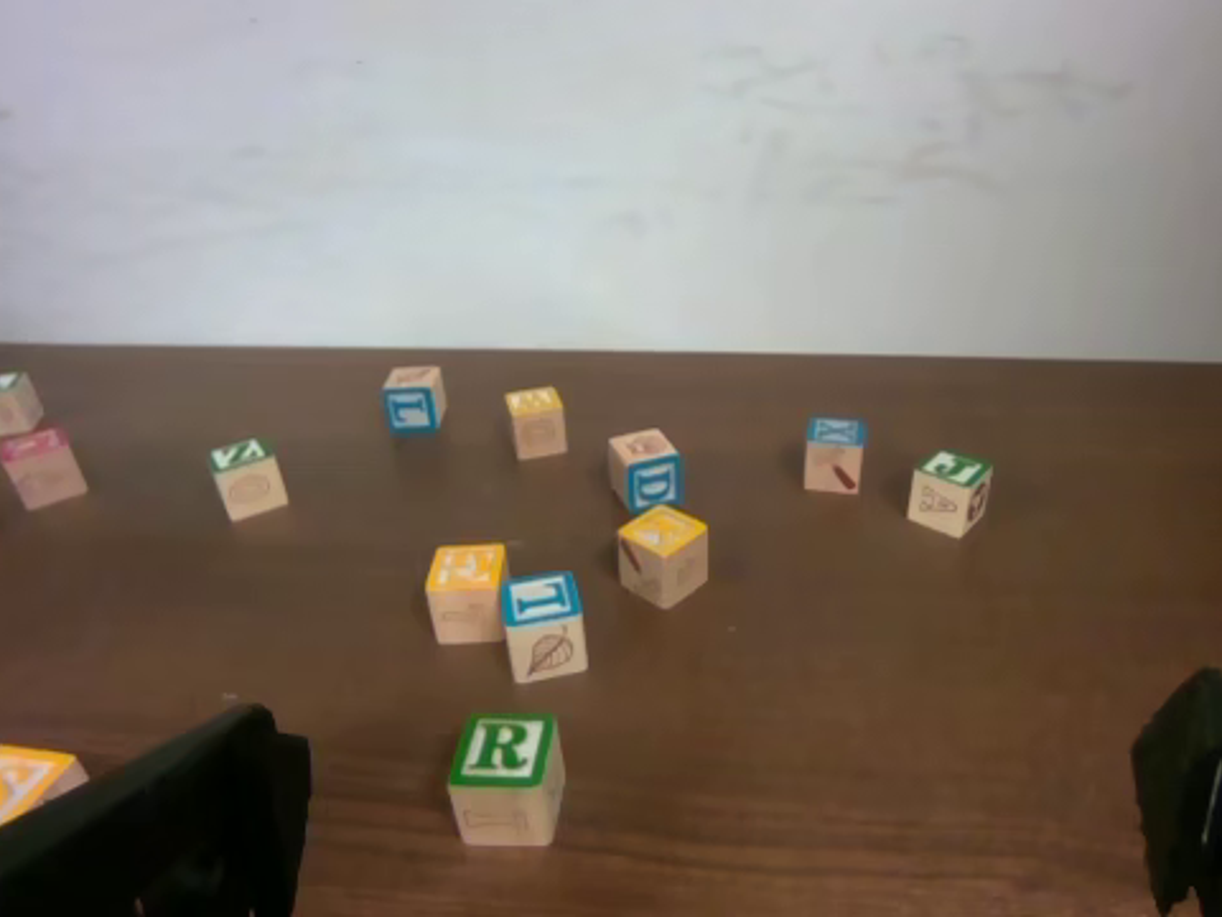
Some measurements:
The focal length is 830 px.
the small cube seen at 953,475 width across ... 3.7 cm.
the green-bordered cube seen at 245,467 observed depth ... 43.4 cm.
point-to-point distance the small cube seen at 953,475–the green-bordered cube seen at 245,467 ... 36.7 cm.
